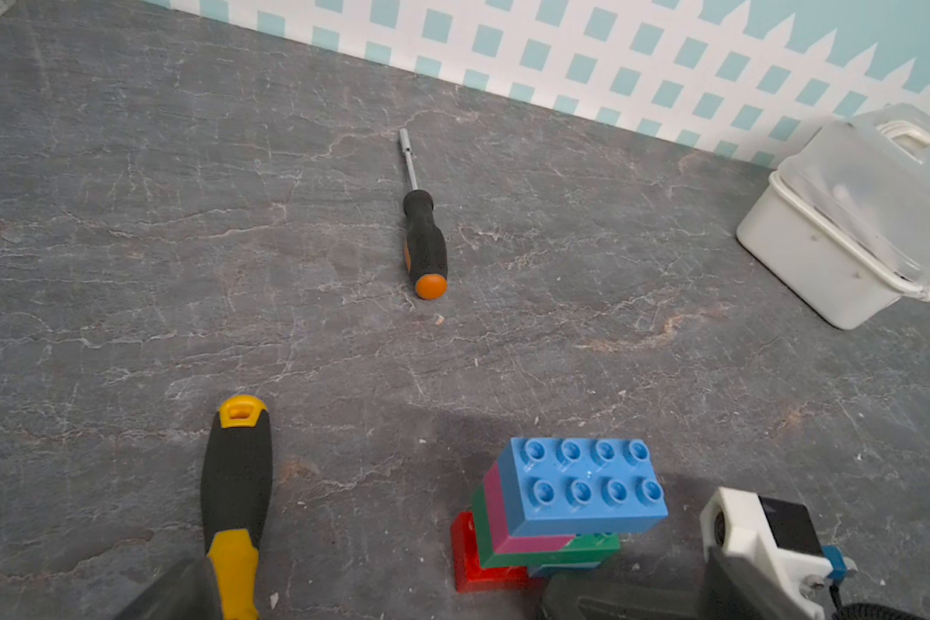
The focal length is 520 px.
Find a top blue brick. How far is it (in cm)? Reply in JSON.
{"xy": [579, 484], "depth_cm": 21.5}
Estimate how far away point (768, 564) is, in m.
0.25
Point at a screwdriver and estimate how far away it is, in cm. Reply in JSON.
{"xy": [424, 238], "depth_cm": 37.6}
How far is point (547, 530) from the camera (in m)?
0.21
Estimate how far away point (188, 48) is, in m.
0.50
